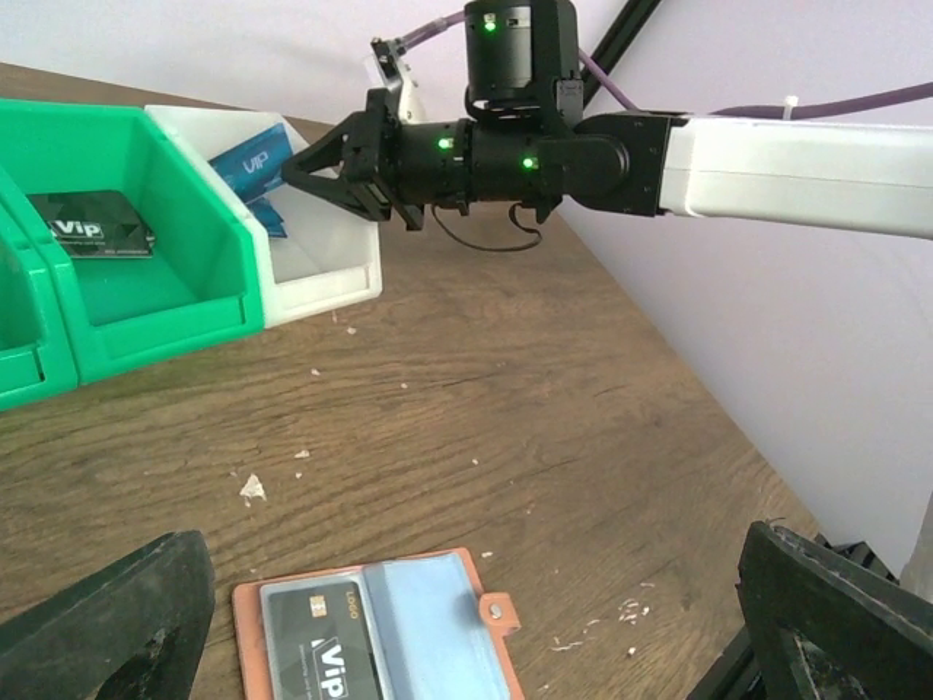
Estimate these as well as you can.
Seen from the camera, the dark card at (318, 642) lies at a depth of 30.3 centimeters.
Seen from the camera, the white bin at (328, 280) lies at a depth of 44.1 centimeters.
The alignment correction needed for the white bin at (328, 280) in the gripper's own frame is 11.2 centimeters to the left and 6.2 centimeters down.
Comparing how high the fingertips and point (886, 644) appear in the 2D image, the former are higher.
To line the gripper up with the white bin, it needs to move 11.2 centimeters to the left.
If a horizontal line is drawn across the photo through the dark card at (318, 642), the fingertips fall above it.
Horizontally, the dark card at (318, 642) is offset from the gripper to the left.
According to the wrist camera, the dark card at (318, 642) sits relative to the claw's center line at 19.5 centimeters down.
